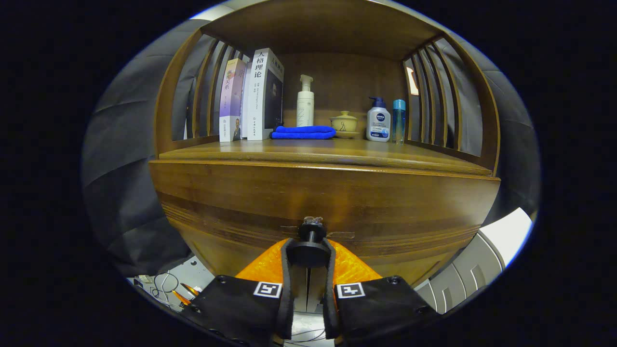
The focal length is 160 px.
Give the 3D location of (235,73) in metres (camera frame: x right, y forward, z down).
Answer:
(-0.162, 0.227, -0.260)

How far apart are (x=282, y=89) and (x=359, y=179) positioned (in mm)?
409

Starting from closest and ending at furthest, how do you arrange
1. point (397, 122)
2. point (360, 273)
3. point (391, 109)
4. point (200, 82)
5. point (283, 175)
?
1. point (360, 273)
2. point (283, 175)
3. point (200, 82)
4. point (397, 122)
5. point (391, 109)

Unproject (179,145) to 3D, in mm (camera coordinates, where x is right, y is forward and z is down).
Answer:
(-239, 203, -71)

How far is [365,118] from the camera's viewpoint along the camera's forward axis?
0.430 m

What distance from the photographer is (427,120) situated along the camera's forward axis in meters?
0.303

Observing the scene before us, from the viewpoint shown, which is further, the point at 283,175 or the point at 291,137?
the point at 291,137

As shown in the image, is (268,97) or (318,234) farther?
(268,97)

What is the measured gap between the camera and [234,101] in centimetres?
26.3

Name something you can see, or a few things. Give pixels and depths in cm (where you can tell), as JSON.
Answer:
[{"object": "white lotion bottle", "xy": [378, 120], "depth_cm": 34.4}, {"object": "small lidded ceramic cup", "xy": [343, 123], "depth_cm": 35.4}, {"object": "white pump bottle", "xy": [305, 103], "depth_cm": 33.7}, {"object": "countertop stand upright books", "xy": [250, 96], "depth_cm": 25.7}, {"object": "folded blue cloth", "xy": [302, 132], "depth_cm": 31.1}, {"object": "dark round knob", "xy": [312, 236]}]

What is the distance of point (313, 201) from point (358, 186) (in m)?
0.047

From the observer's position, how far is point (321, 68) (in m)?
0.383

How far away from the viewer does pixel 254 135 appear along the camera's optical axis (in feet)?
0.944

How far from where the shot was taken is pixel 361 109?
0.422 metres

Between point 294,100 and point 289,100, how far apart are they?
15 millimetres

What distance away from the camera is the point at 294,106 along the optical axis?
43.2 cm

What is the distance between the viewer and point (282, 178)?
14.9 centimetres

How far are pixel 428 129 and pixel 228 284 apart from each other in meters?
0.476
